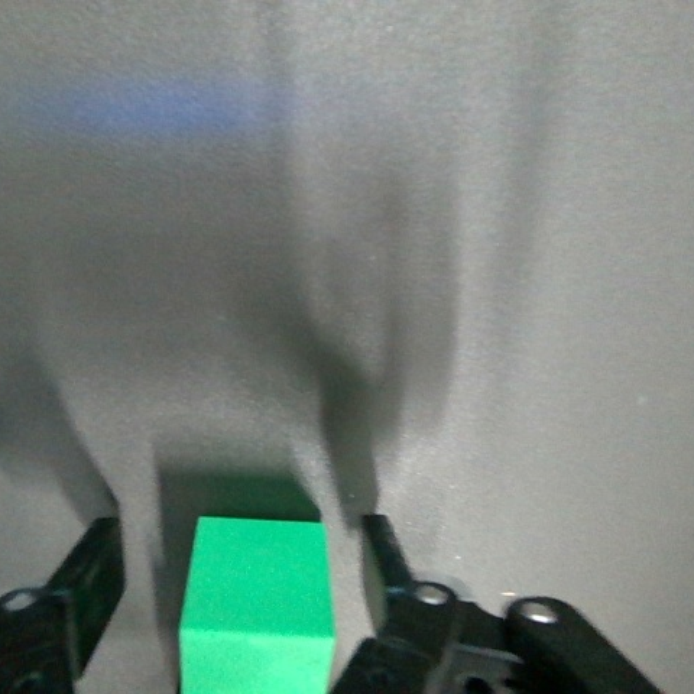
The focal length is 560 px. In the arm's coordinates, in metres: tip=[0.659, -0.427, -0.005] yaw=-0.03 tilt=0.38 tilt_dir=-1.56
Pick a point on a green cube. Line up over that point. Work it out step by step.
Green cube: at (256, 605)
Where the gripper would land: (242, 565)
Gap right in the image ≈ 0.005 m
Gap up in the image ≈ 0.026 m, after correcting for the viewing angle (in raw pixels, the point is below the landing spot)
Image right, in the arm's axes = (cos(yaw), sin(yaw)) = (cos(-0.03), sin(-0.03)) = (1.000, -0.030)
Image up, in the arm's axes = (-sin(yaw), cos(yaw)) = (0.030, 1.000)
Move = gap right * image right + gap up * image up = 0.005 * (1.000, -0.030) + 0.026 * (0.030, 1.000) = (0.006, 0.026) m
Target = tip + move = (0.659, -0.427) + (0.006, 0.026) = (0.665, -0.401) m
Distance to move = sqrt(0.006^2 + 0.026^2) = 0.027 m
Already lined up (within 0.02 m)? 0.027 >= 0.02, so no
